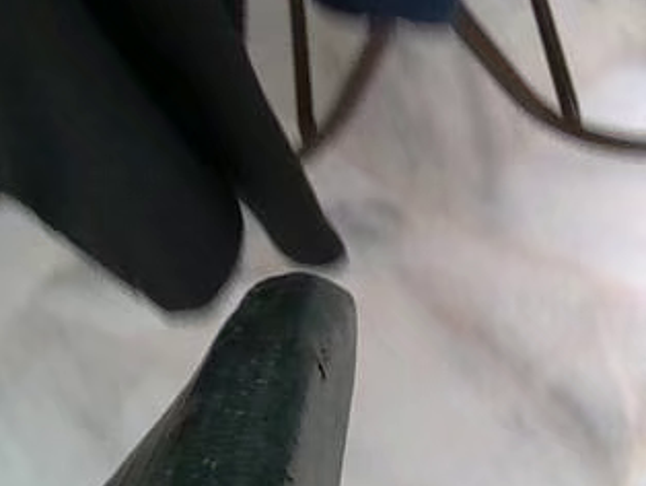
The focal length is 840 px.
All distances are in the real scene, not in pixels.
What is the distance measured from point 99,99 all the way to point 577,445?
607 millimetres

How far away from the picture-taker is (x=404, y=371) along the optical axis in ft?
2.670

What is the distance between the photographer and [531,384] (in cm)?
78.0

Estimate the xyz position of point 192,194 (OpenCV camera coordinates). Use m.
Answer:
(-0.046, -0.017, 0.315)

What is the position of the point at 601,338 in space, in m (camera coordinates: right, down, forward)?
(0.273, 0.094, 0.787)

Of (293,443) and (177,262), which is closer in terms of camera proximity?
(293,443)

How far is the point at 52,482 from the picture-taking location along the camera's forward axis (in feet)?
2.802

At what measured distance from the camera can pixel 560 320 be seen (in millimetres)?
805

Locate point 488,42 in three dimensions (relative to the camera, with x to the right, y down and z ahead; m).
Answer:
(0.133, -0.160, 0.657)

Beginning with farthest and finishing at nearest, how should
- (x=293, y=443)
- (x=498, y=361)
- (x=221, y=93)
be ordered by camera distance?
(x=498, y=361) > (x=221, y=93) > (x=293, y=443)

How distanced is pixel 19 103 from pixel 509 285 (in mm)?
644

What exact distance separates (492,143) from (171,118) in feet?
2.228

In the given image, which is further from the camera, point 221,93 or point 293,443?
point 221,93

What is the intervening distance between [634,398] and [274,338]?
75.0 centimetres

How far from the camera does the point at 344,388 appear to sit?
9.2 centimetres

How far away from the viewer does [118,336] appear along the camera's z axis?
0.906 meters

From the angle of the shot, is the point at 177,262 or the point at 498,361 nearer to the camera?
the point at 177,262

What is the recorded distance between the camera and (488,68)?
67.4cm

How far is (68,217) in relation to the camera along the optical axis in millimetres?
303

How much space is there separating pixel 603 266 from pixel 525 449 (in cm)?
20.9

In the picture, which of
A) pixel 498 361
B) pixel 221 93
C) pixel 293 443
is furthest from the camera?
pixel 498 361

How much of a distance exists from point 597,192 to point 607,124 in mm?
93

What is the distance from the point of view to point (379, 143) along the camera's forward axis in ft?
3.142
